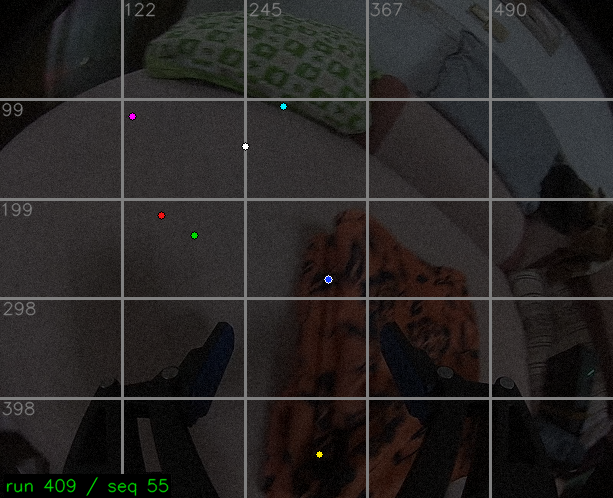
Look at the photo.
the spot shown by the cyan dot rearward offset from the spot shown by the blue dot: 22 cm.
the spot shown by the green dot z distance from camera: 18 cm.
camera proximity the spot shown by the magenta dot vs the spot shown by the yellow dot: The spot shown by the yellow dot.
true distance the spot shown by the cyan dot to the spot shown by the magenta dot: 30 cm.
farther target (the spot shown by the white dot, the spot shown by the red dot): The spot shown by the white dot.
